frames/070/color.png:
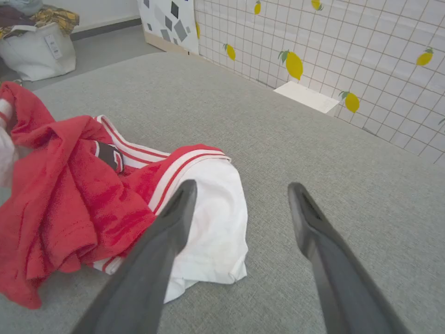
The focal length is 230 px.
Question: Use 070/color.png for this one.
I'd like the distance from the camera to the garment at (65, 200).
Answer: 16.4cm

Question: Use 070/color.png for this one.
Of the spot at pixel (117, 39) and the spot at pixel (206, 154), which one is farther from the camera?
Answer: The spot at pixel (117, 39)

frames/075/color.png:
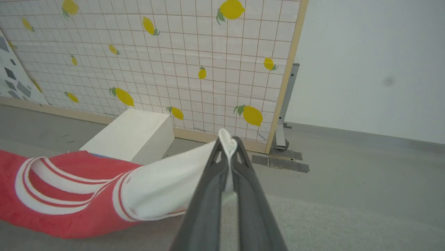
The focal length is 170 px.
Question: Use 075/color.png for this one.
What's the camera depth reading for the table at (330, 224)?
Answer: 22.7cm

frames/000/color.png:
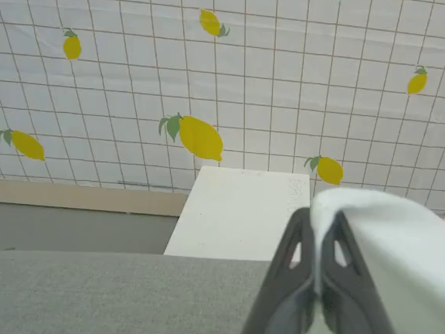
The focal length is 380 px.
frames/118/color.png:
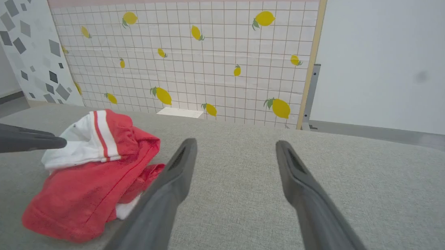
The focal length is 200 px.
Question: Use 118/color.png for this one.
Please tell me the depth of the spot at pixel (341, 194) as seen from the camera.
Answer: 23.9cm

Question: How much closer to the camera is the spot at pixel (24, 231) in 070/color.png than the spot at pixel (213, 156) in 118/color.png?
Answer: 16.7cm

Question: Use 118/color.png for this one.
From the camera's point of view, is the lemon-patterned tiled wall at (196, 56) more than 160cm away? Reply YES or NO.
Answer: NO

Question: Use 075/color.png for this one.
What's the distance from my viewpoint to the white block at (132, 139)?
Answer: 65.7cm

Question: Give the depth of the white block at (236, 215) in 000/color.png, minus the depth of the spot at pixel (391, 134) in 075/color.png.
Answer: -14.5cm

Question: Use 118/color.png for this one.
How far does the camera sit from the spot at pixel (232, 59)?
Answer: 84.3cm

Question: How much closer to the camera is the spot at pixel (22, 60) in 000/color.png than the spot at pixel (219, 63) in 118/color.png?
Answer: 13.9cm

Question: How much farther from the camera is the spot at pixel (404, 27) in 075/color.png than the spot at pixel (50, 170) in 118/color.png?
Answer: 35.3cm

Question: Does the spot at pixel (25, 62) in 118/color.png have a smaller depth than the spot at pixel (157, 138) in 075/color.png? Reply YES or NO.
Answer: NO

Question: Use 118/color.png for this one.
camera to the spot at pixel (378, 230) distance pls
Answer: 19.5cm

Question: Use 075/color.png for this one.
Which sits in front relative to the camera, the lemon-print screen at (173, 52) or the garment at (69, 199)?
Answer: The garment

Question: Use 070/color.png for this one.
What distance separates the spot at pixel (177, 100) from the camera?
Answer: 37.8cm

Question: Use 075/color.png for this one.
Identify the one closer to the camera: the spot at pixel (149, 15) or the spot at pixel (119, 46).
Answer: The spot at pixel (149, 15)

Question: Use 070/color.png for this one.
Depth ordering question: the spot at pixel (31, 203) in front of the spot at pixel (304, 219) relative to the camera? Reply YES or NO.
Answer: NO

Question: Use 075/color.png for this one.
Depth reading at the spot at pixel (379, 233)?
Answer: 21.8cm

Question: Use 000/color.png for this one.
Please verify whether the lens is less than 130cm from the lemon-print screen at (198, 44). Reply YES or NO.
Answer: YES

